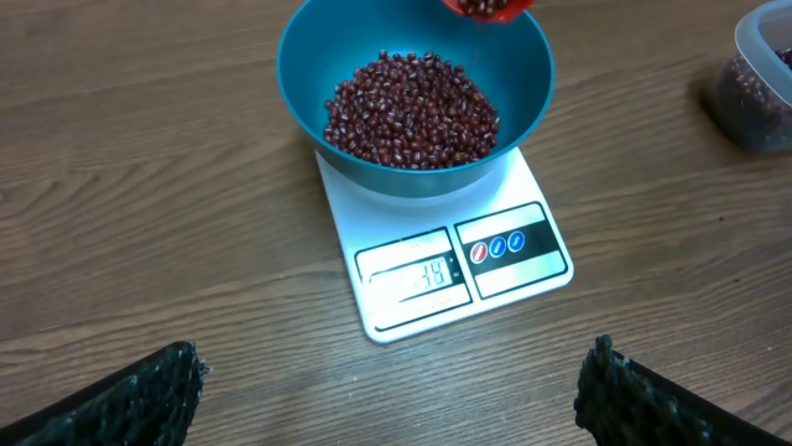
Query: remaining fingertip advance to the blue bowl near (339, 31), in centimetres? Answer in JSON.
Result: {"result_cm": 24.8}
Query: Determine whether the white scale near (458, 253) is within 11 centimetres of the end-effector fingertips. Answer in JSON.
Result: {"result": false}
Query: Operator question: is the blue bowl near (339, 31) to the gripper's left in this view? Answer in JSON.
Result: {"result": true}
